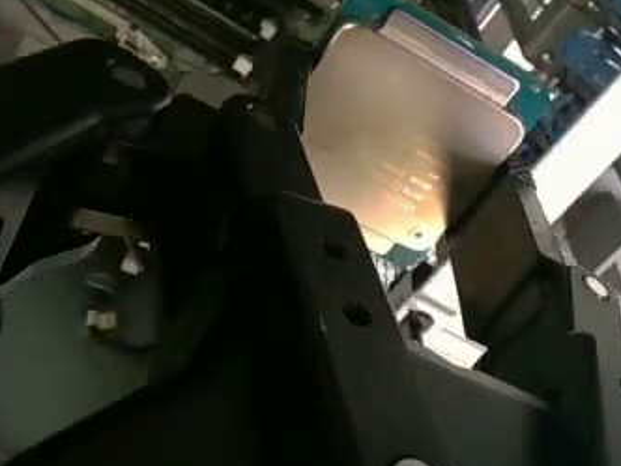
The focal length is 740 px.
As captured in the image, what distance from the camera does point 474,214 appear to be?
14.8 centimetres

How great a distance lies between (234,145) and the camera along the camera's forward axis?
104 millimetres

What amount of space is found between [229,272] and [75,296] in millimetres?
320

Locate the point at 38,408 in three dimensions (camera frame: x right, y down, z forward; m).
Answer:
(-0.118, 0.076, 0.342)

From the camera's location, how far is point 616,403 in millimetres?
86

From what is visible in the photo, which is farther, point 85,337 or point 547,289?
point 85,337

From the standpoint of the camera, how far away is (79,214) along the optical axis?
0.103 metres

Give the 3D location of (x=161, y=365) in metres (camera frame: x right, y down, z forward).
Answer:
(-0.018, 0.016, 0.097)

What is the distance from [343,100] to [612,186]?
29.6 cm

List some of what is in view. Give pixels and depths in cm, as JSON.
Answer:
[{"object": "cpu", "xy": [401, 133], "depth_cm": 14.2}]

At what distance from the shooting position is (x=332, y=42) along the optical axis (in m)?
0.133

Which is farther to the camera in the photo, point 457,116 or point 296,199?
point 457,116

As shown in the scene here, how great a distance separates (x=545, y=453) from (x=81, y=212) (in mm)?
67

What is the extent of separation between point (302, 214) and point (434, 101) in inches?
2.36

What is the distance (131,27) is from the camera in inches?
13.21

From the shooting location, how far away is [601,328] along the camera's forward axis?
105mm

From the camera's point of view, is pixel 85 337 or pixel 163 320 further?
pixel 85 337

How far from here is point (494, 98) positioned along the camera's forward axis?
13.7 centimetres
